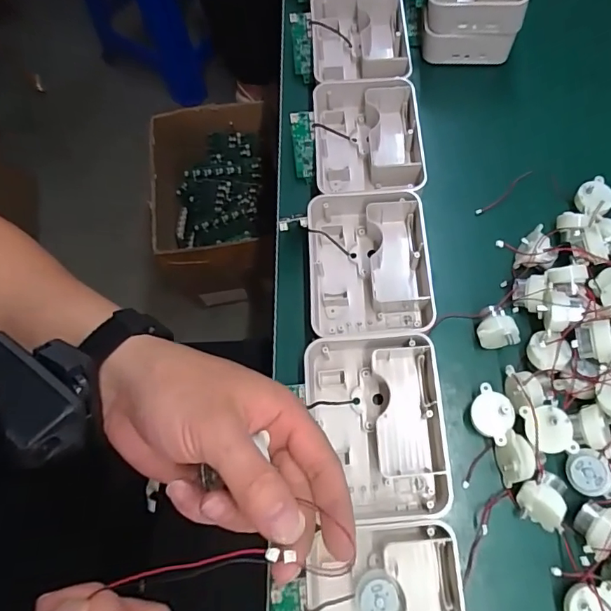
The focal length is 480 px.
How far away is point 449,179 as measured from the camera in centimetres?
51.3

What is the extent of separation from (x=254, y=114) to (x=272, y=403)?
87.4 cm

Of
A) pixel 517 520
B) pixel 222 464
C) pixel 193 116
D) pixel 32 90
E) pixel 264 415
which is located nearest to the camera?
pixel 222 464

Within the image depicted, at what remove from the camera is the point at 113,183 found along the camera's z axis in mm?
1541

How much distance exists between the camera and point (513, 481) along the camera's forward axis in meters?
0.347

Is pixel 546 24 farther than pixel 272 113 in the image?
No

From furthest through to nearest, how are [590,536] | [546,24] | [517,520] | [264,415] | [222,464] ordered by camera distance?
1. [546,24]
2. [517,520]
3. [590,536]
4. [264,415]
5. [222,464]

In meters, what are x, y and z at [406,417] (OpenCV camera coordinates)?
(0.084, 0.090, 0.390)

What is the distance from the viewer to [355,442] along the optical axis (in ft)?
1.249

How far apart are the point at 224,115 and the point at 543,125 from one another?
68.5 centimetres

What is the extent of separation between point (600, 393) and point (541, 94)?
36.7cm

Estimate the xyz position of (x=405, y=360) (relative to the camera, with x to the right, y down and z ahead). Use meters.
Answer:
(0.085, 0.045, 0.399)

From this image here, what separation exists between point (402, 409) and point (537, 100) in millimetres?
395

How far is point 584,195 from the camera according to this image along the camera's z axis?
40.0 cm

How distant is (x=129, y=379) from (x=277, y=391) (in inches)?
2.98

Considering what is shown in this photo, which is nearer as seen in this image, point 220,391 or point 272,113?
point 220,391

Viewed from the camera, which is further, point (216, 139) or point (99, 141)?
point (99, 141)

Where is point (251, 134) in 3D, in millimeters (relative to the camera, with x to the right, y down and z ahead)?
(-117, -386, 1073)

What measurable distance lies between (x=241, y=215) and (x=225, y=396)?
0.903m

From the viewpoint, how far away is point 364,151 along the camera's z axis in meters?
0.454

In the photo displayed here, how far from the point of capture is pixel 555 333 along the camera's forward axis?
0.364 m

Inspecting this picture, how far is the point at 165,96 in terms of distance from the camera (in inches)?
59.19

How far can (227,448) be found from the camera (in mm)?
238
